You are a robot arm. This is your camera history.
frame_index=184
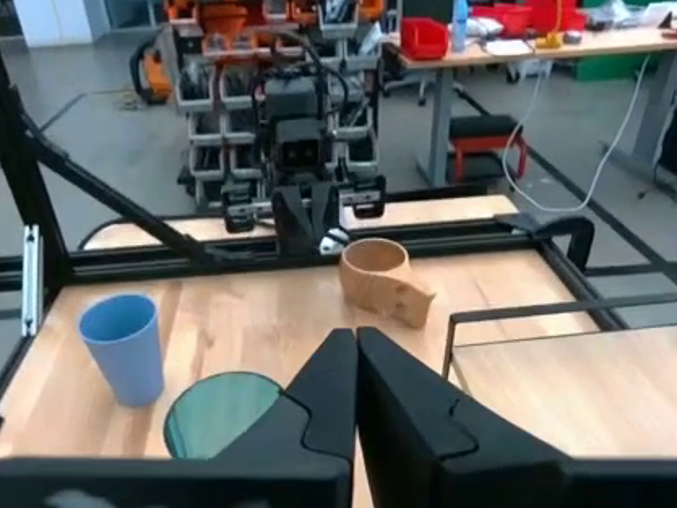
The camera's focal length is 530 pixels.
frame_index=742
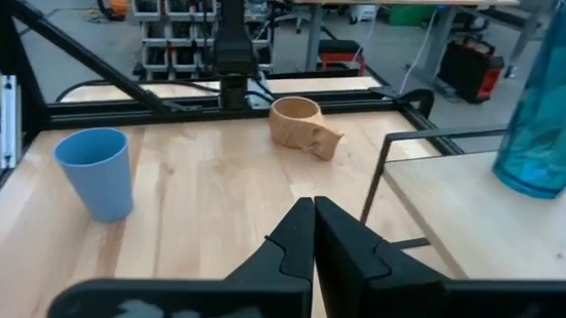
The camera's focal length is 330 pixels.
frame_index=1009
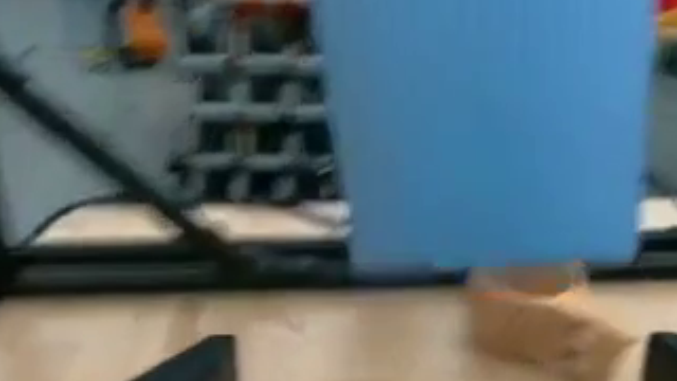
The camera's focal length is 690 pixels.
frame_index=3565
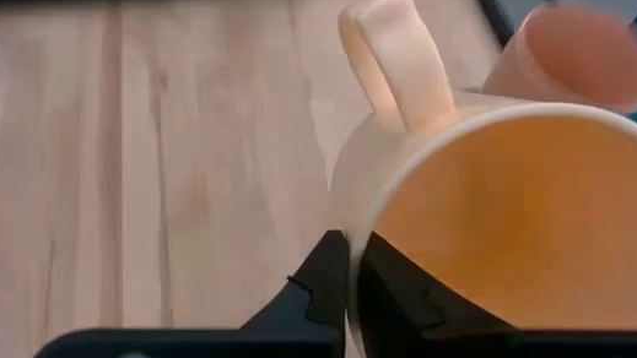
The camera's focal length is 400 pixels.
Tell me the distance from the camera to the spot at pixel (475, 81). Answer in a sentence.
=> The camera is separated from the spot at pixel (475, 81) by 56 centimetres.
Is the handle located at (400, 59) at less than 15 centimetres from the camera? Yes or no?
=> yes
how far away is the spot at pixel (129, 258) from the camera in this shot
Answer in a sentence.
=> The distance between the camera and the spot at pixel (129, 258) comes out to 41 centimetres.
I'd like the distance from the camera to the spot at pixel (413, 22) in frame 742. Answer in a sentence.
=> Relative to the camera, the spot at pixel (413, 22) in frame 742 sits at a depth of 445 centimetres.
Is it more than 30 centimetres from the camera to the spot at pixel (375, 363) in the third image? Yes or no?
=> yes
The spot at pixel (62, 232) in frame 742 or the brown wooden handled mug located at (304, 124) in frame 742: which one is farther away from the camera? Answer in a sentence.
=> As for the spot at pixel (62, 232) in frame 742 and the brown wooden handled mug located at (304, 124) in frame 742, the farther away is the brown wooden handled mug located at (304, 124) in frame 742.
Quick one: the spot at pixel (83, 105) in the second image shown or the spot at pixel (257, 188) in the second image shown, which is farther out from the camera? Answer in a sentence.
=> Between the spot at pixel (257, 188) in the second image shown and the spot at pixel (83, 105) in the second image shown, the greater distance from the camera belongs to the spot at pixel (83, 105) in the second image shown.
